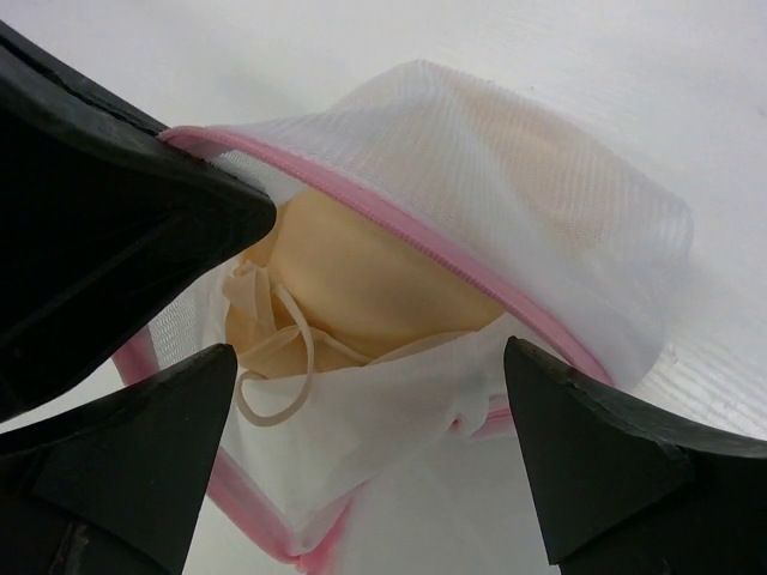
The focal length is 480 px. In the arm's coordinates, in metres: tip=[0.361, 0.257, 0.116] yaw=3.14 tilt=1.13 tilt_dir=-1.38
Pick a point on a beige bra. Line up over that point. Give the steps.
Beige bra: at (360, 276)
Where the gripper would land: (409, 360)
Gap right in the image ≈ -0.016 m
Gap up in the image ≈ 0.033 m
Image right, in the arm's axes = (cos(yaw), sin(yaw)) = (cos(3.14), sin(3.14)) = (-1.000, 0.002)
Image up, in the arm's axes = (-sin(yaw), cos(yaw)) = (-0.002, -1.000)
Move = gap right × image right + gap up × image up = -0.016 × (-1.000, 0.002) + 0.033 × (-0.002, -1.000) = (0.016, -0.033) m
Target = tip + move = (0.361, 0.257) + (0.016, -0.033) = (0.377, 0.224) m
Length of the move = √(0.016² + (-0.033)²) = 0.037 m
Lined up before moving (within 0.02 m)? 0.037 ≥ 0.02, so no
